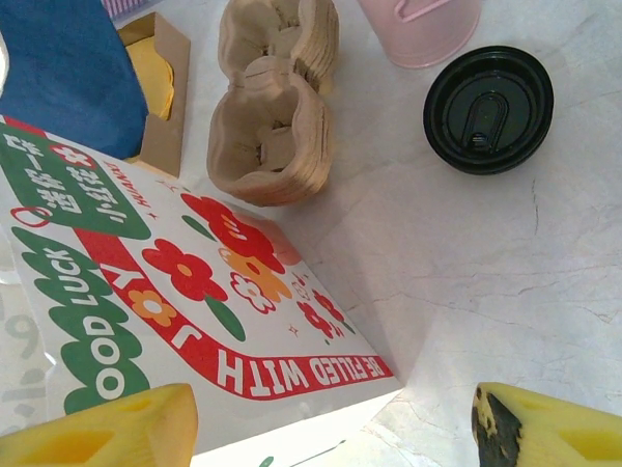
Q1. Judging by the camera image, is 'the gripper is not to the right of the translucent pink cup at (420, 31)' true or false?
A1. True.

Q2. If you spun the picture half a turn, which of the translucent pink cup at (420, 31) or the black lid at (489, 103) would sit higher in the frame?
A2. The black lid.

Q3. If the image were displayed upside down on a monitor, which of the translucent pink cup at (420, 31) or the black lid at (489, 103) would a viewer see further down the screen?
A3. The translucent pink cup.

